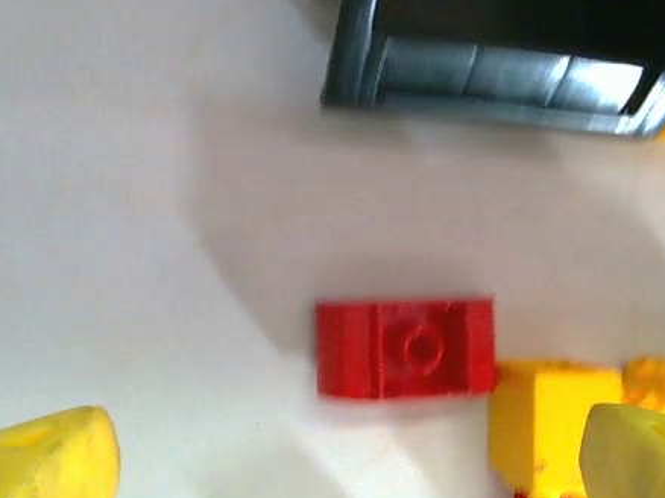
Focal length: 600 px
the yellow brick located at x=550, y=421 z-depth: 0.19 m
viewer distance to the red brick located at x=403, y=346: 0.19 m
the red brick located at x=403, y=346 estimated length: 0.06 m
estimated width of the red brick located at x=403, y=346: 0.03 m
